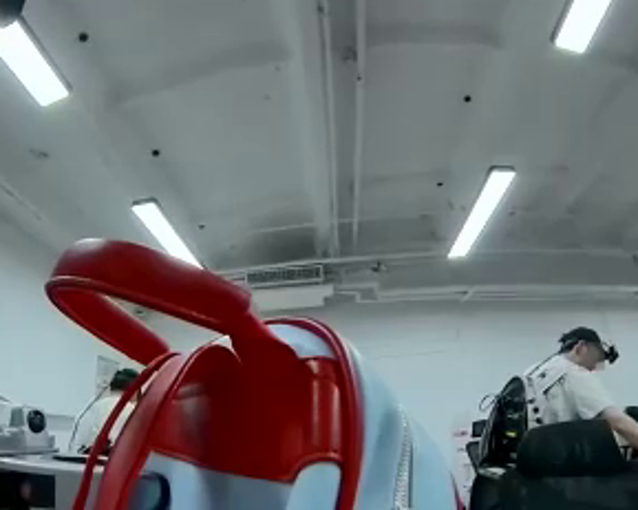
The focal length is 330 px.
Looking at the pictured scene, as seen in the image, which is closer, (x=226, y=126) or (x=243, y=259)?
(x=226, y=126)

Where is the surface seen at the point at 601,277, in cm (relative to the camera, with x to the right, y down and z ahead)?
(354.1, 2.4, 358.2)

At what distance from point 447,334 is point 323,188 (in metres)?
2.032

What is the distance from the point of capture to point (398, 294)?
11.031 ft

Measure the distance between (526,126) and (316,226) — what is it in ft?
6.685

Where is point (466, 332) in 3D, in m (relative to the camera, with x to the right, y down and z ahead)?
(1.669, 0.790, 3.511)

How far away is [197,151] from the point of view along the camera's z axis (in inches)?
103.24

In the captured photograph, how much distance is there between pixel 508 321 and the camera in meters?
3.556

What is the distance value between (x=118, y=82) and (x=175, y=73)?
0.383 m

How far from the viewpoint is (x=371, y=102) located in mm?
2467

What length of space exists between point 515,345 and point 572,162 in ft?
6.555

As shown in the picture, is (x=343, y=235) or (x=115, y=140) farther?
(x=343, y=235)

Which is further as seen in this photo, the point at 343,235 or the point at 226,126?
the point at 343,235

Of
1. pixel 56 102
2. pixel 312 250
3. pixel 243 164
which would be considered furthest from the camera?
pixel 312 250

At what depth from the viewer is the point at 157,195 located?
2909 millimetres

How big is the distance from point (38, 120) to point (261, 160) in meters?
1.703

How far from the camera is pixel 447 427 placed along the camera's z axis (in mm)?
2976

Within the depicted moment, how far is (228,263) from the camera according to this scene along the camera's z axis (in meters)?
3.907

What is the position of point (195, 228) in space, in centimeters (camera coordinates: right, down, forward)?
(-122.8, -30.4, 333.8)

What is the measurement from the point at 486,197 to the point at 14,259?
4039mm

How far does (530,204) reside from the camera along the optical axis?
336.0cm

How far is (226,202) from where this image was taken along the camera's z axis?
3104 mm

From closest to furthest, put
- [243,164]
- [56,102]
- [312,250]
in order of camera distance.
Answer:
1. [56,102]
2. [243,164]
3. [312,250]
